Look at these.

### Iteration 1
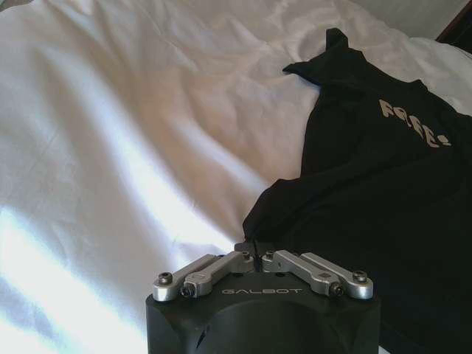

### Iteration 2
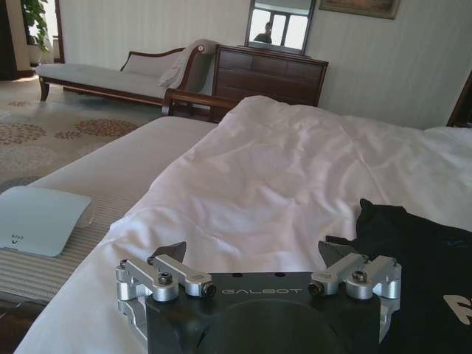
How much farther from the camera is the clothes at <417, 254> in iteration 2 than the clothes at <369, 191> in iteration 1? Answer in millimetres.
120 mm.
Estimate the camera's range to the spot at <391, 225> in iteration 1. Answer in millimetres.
339 mm.
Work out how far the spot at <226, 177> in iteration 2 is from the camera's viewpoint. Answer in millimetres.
592 mm.
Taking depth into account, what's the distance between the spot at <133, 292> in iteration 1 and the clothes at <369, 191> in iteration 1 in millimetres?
280 mm.
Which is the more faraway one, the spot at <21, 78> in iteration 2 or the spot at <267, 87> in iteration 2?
The spot at <21, 78> in iteration 2.
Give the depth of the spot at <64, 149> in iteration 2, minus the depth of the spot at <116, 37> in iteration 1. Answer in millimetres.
1857 mm.
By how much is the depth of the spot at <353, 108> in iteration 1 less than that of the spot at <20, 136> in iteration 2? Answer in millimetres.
1831 mm.
